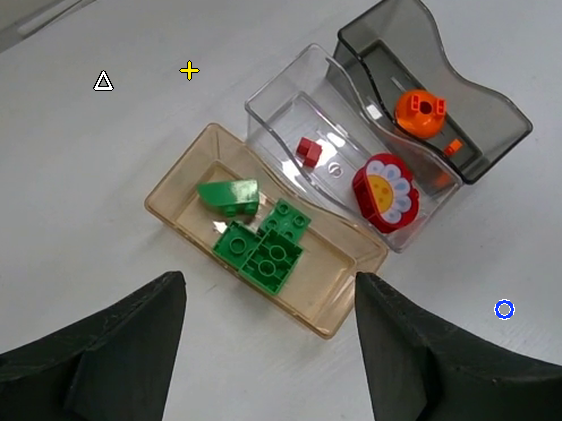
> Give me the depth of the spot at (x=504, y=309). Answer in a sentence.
The distance between the lens and the spot at (x=504, y=309) is 38.4 cm.
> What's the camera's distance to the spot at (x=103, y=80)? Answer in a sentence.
Seen from the camera, the spot at (x=103, y=80) lies at a depth of 39.3 cm.
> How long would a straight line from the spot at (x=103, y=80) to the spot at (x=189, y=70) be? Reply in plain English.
Straight-line distance, the spot at (x=103, y=80) to the spot at (x=189, y=70): 7.5 cm.
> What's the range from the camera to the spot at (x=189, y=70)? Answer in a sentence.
The spot at (x=189, y=70) lies at roughly 40.5 cm from the camera.
